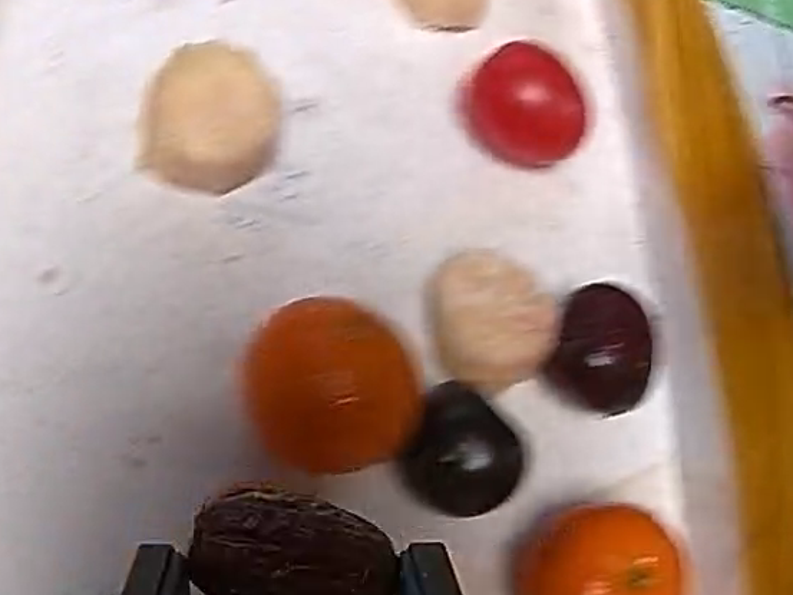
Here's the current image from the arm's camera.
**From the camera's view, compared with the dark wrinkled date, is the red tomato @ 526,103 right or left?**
right

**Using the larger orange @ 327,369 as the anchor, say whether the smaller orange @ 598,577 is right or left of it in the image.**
right

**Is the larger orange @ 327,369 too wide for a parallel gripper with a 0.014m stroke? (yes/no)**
yes

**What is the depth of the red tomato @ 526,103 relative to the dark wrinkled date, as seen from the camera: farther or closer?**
farther

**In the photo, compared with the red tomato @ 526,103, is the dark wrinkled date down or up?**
down

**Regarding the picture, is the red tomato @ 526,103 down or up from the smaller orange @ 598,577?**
up

